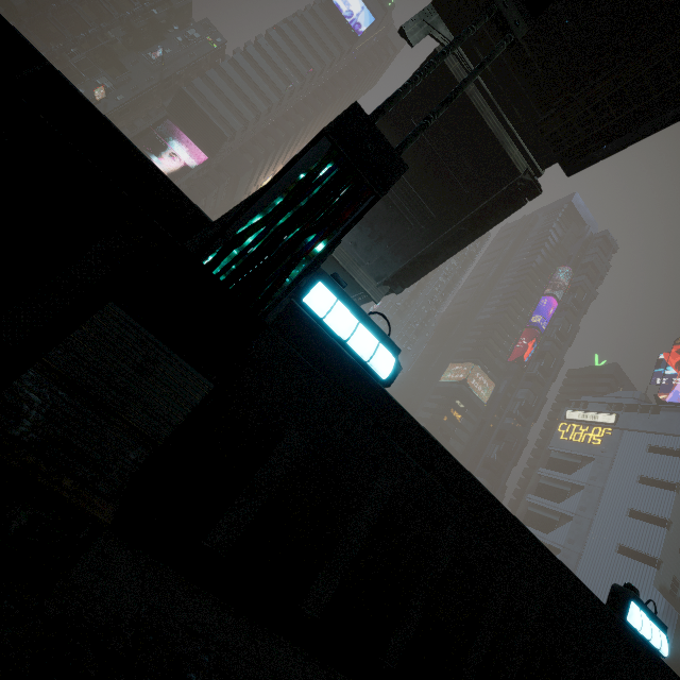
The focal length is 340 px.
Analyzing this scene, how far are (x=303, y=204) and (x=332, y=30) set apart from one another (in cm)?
8386

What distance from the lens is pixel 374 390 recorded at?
3162mm

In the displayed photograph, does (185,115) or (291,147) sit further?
(291,147)

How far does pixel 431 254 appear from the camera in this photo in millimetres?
12383

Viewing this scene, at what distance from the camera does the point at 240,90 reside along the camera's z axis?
55219 mm

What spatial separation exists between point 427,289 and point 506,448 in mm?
38918

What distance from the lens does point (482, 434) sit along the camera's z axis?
3007 inches

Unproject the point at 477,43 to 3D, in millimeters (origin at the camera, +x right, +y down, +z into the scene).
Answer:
(3636, -7847, 8984)

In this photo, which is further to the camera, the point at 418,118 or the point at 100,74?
the point at 100,74

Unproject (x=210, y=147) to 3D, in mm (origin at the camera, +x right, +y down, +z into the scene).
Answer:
(-20562, -30717, 54156)

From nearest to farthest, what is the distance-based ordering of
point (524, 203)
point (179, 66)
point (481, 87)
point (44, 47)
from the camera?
point (481, 87), point (524, 203), point (44, 47), point (179, 66)

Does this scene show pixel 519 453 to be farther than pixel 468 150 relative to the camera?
Yes

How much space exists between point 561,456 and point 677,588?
23423mm

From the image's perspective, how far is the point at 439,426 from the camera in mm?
75500

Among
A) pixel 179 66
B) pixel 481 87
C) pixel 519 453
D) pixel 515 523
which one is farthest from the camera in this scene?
pixel 519 453

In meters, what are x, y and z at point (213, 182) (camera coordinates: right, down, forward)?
(-21.69, -26.96, 58.09)

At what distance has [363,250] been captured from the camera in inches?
505

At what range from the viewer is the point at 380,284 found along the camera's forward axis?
13266 millimetres

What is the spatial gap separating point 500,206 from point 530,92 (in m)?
2.96

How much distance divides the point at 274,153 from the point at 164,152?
23538mm

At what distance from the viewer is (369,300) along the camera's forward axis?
15977mm

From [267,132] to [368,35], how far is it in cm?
3022

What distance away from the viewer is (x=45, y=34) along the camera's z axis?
1890 inches
